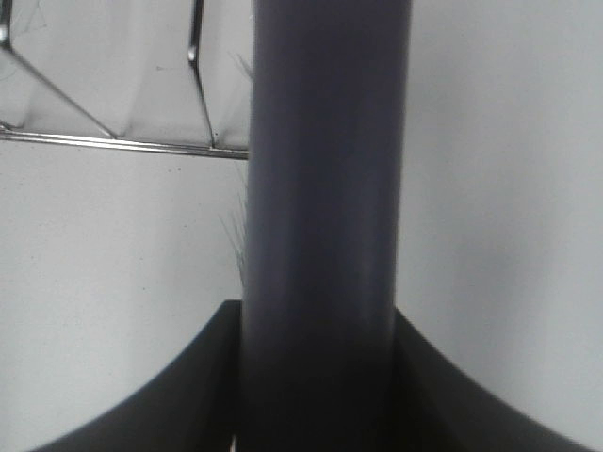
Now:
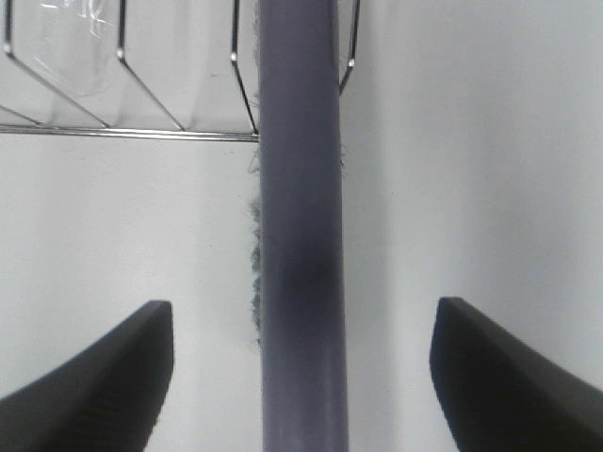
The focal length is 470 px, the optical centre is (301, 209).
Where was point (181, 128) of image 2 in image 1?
[112, 135]
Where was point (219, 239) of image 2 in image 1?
[159, 280]
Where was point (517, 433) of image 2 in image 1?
on the gripper
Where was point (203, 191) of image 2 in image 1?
[139, 218]
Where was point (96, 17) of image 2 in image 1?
out of view
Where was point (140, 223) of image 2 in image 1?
[53, 258]
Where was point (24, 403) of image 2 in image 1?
on the gripper
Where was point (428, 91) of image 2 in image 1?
[423, 105]
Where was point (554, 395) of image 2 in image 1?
on the gripper
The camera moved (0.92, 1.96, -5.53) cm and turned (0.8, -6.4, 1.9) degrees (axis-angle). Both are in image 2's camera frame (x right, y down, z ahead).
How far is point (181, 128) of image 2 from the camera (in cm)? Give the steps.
Same point in image 1: (112, 135)
Lens distortion: small
Corrected for the turn = (112, 135) rotated by (-0.8, 6.4, -1.9) degrees = (169, 150)
Disparity in y = 150 − 128 = 22 px
Pixels from centre = 150 − 209 = -59 px
Depth = (focal length × move down − pixels from centre × move ahead) / disparity = (470 × 1.96 − (-59) × (-5.53)) / 22 = (921.2 − 326.27) / 22 = 594.93 / 22 = 27.0 cm
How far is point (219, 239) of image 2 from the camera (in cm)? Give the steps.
Same point in image 1: (159, 280)
Lens distortion: small
Corrected for the turn = (159, 280) rotated by (-0.8, 6.4, -1.9) degrees = (217, 288)
Disparity in y = 288 − 239 = 49 px
Pixels from centre = 288 − 209 = 79 px
Depth = (focal length × move down − pixels from centre × move ahead) / disparity = (470 × 1.96 − 79 × (-5.53)) / 49 = (921.2 − (-436.87)) / 49 = 1358.07 / 49 = 27.7 cm
